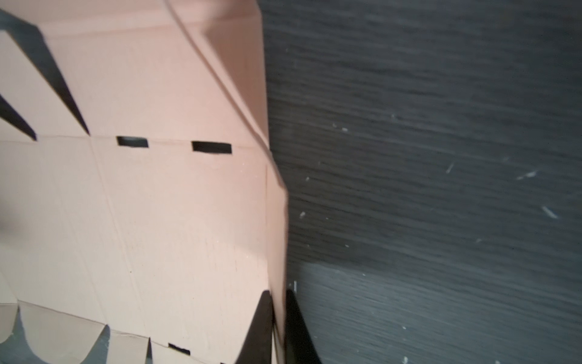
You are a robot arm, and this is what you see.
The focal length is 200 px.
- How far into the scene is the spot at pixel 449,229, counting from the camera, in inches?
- The depth is 3.5 in.
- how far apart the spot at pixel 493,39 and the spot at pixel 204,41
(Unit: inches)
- Close to 3.8 in.
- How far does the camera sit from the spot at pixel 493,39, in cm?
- It's about 6.6 cm away.
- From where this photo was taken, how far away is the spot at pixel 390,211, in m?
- That's 0.091 m.
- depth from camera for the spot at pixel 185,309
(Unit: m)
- About 0.132 m.
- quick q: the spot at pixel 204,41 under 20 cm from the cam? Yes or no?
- yes
